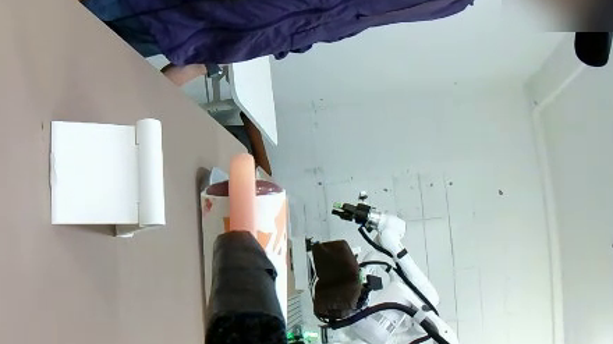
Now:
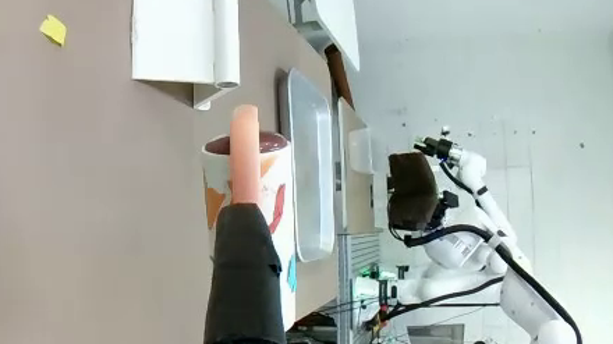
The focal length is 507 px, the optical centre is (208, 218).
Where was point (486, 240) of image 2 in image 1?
[411, 315]
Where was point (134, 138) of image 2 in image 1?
[57, 287]
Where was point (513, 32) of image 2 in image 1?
[428, 87]
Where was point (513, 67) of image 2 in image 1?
[428, 121]
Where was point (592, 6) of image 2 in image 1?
[508, 57]
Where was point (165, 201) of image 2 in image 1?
[91, 342]
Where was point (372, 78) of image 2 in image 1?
[288, 140]
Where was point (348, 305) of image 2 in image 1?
out of view
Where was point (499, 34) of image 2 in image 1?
[414, 89]
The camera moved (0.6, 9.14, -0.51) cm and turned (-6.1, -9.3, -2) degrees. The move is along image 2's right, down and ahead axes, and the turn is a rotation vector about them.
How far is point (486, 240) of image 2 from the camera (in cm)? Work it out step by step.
In image 1: (411, 315)
Lens distortion: too large to triangulate
Depth by eye: about 113.3 cm
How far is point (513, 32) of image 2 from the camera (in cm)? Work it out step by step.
In image 1: (428, 87)
Lens distortion: too large to triangulate
Depth by eye: about 317.3 cm
